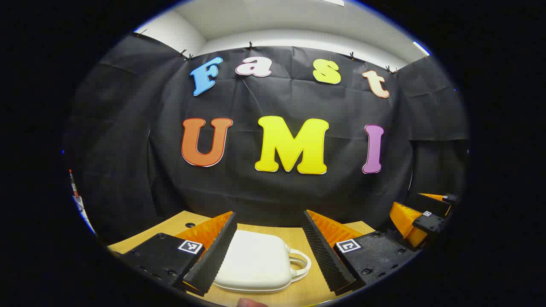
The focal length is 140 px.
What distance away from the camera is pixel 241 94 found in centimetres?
62.6

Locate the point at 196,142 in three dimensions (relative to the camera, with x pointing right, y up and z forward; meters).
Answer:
(-0.390, 0.073, 0.612)

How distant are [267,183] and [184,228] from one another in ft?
1.527

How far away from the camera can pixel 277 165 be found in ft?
1.946

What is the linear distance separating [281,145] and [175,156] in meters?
0.570

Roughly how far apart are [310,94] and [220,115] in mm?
478

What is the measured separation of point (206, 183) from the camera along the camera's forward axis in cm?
59.8

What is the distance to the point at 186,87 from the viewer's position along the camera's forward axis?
24.22 inches

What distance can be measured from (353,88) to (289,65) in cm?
41.6

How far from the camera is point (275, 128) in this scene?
0.598m

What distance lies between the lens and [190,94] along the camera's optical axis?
62.3 cm

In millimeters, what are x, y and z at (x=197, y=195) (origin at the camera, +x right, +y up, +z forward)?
(-387, -234, 594)

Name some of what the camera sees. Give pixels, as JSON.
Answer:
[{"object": "small white suitcase", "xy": [256, 262]}, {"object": "wooden table", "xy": [307, 238]}]

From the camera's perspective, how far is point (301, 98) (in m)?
0.612

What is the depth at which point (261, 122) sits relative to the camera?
60.1cm

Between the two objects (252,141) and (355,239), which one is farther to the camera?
(252,141)

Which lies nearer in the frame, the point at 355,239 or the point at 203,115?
the point at 355,239
